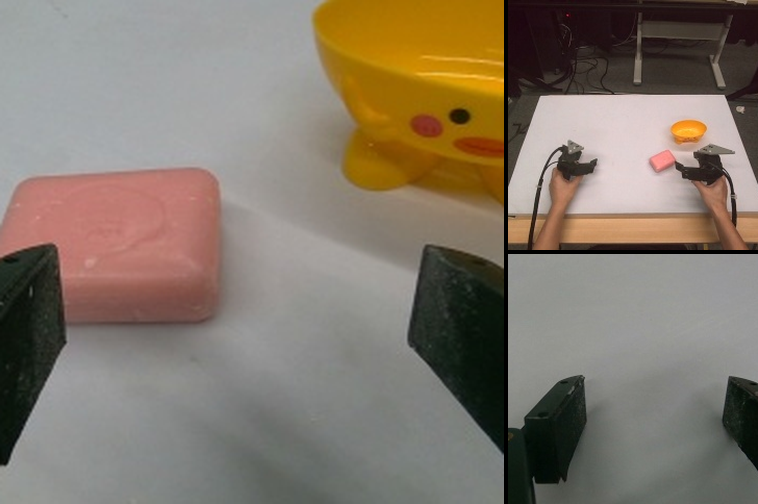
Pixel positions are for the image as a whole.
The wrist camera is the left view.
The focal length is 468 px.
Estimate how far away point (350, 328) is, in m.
0.152
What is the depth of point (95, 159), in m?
0.217
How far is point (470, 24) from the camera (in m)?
0.175
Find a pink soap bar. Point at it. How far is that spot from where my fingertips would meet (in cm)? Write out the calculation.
Where the fingertips would meet: pixel (235, 282), depth ≈ 11.2 cm
Pink soap bar: pixel (114, 243), depth ≈ 14.8 cm
Forward = object depth - fingertip depth = 14.8 - 11.2 = 3.6 cm
Right of the fingertips ≈ -3.5 cm
Down from the fingertips ≈ -1.0 cm
Straight-line distance = √(forward² + right² + down²) = √(3.6² + (-3.5)² + (-1.0)²) = 5.1 cm
